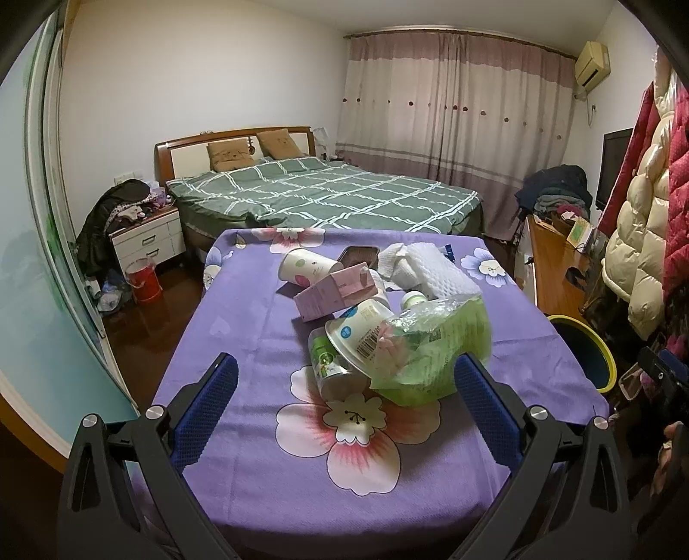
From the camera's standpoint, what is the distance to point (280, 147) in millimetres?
2467

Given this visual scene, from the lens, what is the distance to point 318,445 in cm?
21.9

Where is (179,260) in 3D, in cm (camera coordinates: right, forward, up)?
(-132.9, 187.9, 19.2)

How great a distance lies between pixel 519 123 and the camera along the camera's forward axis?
202.3 centimetres

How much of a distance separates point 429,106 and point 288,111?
1.675m

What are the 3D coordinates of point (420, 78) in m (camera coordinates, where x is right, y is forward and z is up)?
(0.961, 2.404, 2.504)

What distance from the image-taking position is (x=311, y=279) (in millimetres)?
406

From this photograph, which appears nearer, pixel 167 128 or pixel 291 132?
pixel 167 128

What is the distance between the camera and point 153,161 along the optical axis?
64.32 inches

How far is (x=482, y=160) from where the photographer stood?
2.474 meters

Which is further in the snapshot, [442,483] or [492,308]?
[492,308]

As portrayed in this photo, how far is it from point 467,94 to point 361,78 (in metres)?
1.445

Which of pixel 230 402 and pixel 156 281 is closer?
pixel 230 402

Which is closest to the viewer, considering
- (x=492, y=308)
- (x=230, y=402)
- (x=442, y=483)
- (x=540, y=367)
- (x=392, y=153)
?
(x=442, y=483)

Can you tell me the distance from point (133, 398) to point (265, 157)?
2382 mm

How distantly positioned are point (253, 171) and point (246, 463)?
2.301 meters

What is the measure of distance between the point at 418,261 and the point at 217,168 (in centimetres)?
220.2

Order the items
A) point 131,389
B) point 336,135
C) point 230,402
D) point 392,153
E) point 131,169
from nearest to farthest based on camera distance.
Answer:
point 230,402 → point 131,389 → point 131,169 → point 392,153 → point 336,135

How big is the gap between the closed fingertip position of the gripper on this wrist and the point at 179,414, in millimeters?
83

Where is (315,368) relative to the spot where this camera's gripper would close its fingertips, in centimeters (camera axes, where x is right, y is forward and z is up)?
(-2.6, 13.0, -5.1)

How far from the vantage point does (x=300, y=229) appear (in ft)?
1.924

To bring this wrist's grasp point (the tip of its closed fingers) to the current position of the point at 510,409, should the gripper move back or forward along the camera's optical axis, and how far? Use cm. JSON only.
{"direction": "back", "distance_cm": 6.2}

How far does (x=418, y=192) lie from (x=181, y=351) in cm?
186.7

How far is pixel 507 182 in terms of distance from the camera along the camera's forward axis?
7.798ft

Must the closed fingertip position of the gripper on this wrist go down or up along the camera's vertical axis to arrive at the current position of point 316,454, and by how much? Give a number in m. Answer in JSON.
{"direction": "down", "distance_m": 0.124}

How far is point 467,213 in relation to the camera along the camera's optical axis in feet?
5.313

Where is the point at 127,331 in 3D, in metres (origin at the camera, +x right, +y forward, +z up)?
(-1.373, 1.268, -0.302)
